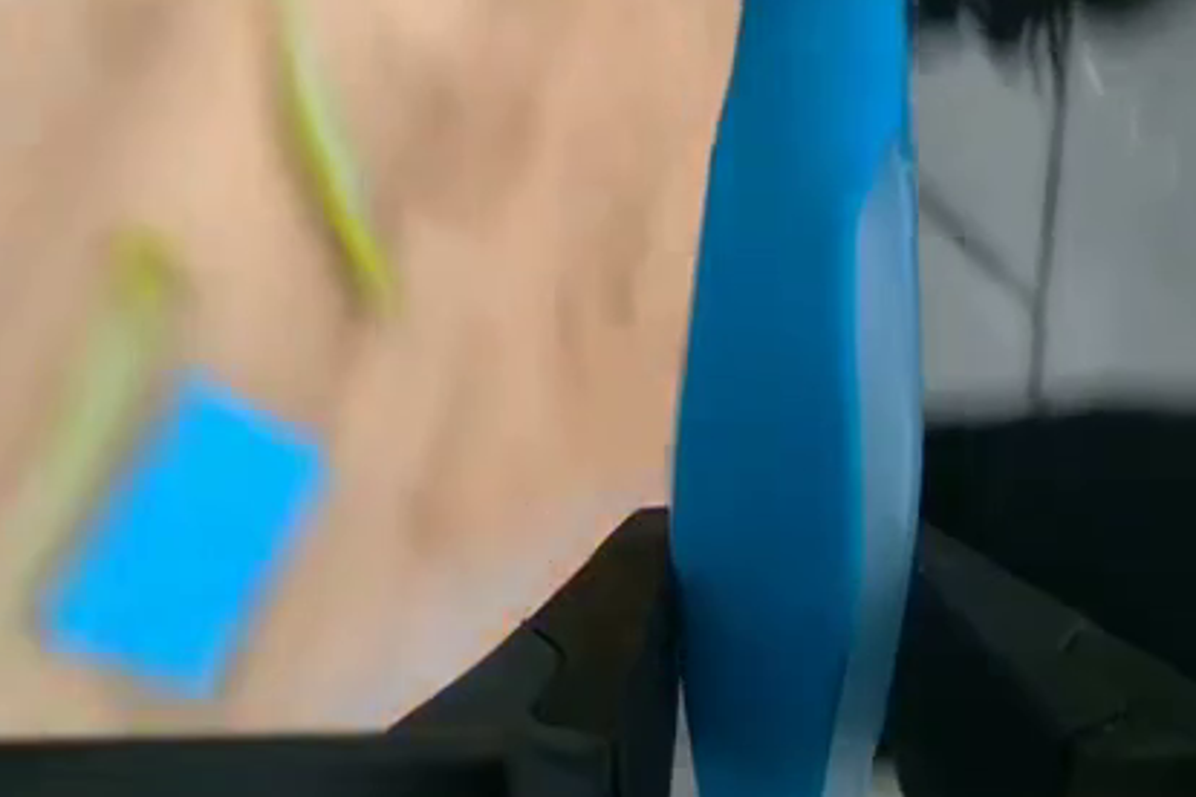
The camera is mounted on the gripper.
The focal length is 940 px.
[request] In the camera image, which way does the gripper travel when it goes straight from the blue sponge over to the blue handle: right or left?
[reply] right
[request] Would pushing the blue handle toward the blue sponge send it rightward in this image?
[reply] no
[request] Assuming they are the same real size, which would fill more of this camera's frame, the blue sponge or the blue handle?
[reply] the blue handle
